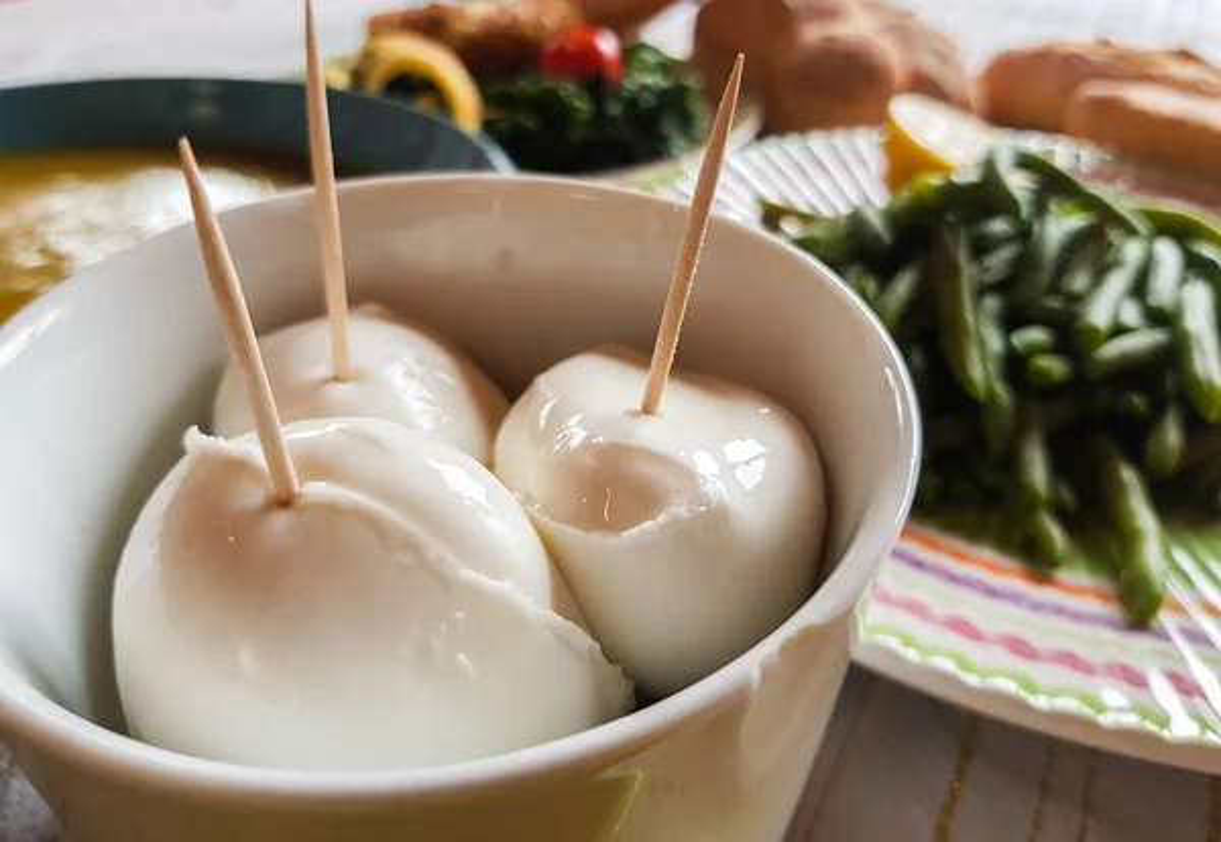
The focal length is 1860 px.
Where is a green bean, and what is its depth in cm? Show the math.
Pixel: (1132, 533)
Opposite edges: (1112, 442), (1150, 621)
Apparent size = √((1150 - 1112)² + (621 - 442)²) = 183 px
Physical size ≈ 3.6 cm
Distance = focal length × physical size / apparent size = 1860 × 3.6 / 183 = 36.6 cm
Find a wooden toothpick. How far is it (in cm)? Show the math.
Pixel: (241, 330)
Opposite edges: (184, 139), (289, 501)
Apparent size = √((289 - 184)² + (501 - 139)²) = 377 px
Physical size ≈ 5.1 cm
Distance = focal length × physical size / apparent size = 1860 × 5.1 / 377 = 25.2 cm
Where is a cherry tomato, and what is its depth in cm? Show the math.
Pixel: (583, 55)
Opposite edges: (540, 57), (621, 53)
Apparent size = √((621 - 540)² + (57 - 53)²) = 81 px
Physical size ≈ 2.6 cm
Distance = focal length × physical size / apparent size = 1860 × 2.6 / 81 = 59.7 cm
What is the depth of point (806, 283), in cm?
29.6
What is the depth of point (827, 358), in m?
0.29
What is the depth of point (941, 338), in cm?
42.7
